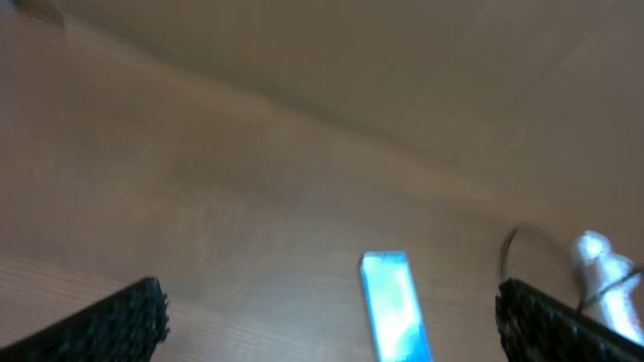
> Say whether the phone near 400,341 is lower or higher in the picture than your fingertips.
lower
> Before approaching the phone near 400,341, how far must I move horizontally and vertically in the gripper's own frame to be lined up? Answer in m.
0.11 to the right, 0.32 down
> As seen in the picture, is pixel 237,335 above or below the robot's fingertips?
below
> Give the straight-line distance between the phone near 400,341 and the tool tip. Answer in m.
0.40
